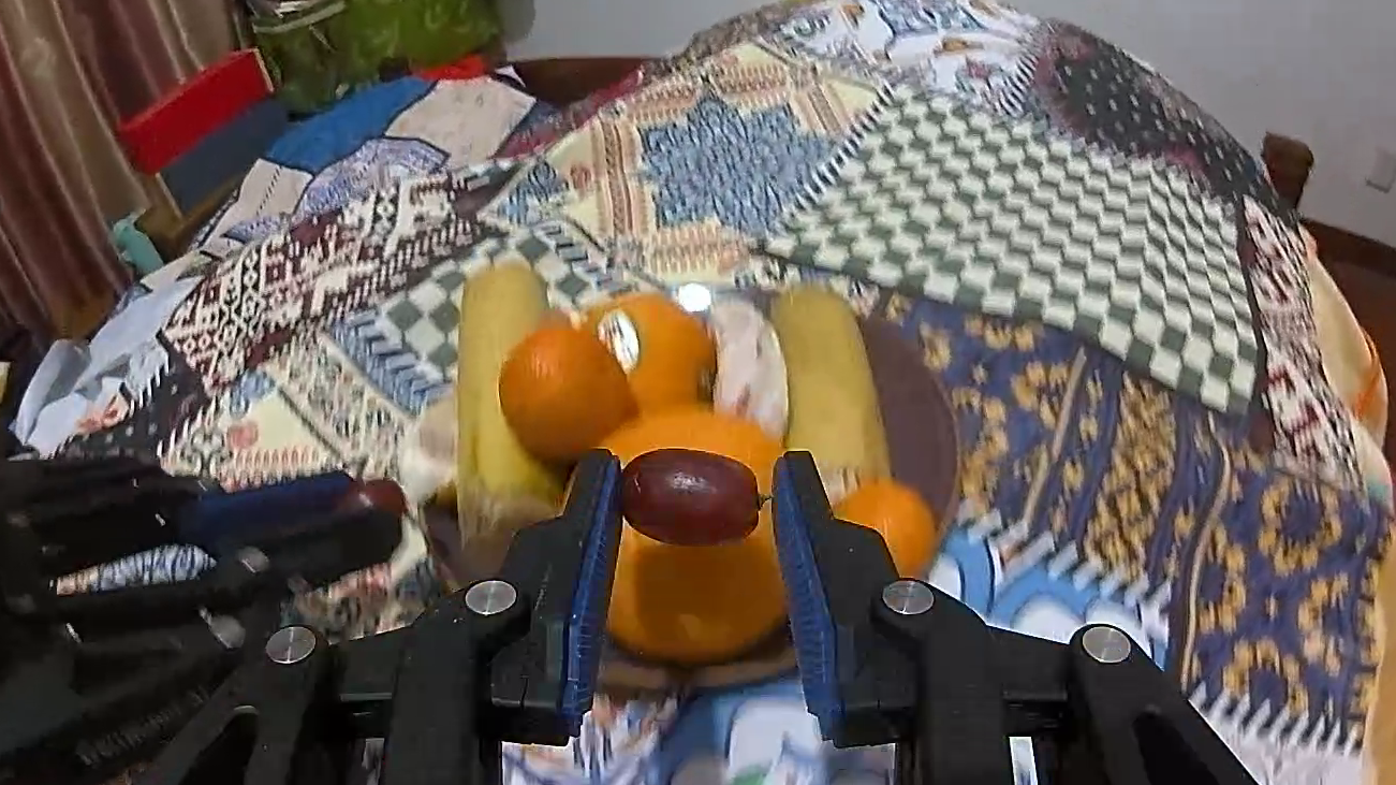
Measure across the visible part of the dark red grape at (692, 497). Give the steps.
Actual size ≈ 1.8 cm
Opposite edges: (692, 450), (692, 546)
Size in the image = 546 - 450 = 96 px
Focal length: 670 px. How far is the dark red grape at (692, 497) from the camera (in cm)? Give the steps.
Depth = focal length × actual size / size in the image = 670 × 1.8 / 96 = 12.6 cm
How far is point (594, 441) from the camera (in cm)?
17.5
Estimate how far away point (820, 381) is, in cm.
21.9
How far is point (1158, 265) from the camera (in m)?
0.28
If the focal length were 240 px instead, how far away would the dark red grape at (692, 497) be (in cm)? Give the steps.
Depth = focal length × actual size / size in the image = 240 × 1.8 / 96 = 4.5 cm
